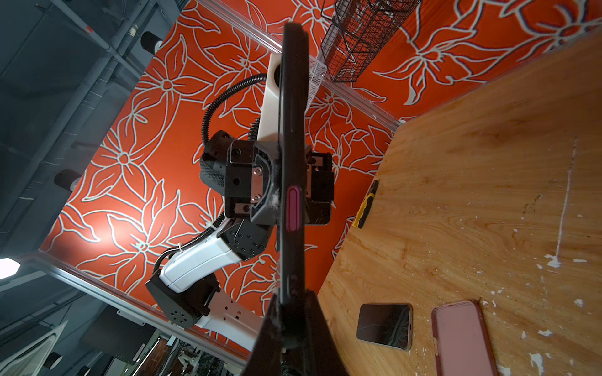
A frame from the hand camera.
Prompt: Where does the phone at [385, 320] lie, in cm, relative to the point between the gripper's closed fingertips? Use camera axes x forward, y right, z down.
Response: (33.6, 18.8, 21.4)

